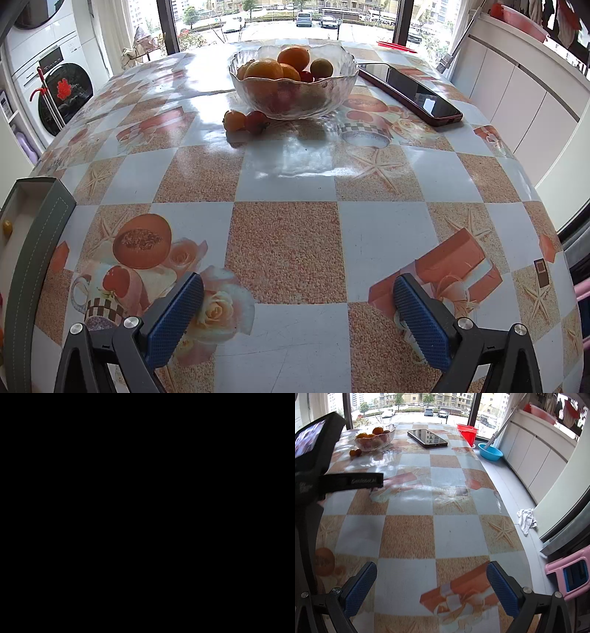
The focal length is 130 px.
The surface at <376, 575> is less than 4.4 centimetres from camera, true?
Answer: no
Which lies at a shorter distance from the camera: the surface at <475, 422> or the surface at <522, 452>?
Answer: the surface at <522, 452>
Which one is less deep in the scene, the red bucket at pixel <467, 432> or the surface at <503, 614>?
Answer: the surface at <503, 614>
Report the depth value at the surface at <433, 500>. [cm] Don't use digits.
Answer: twenty centimetres
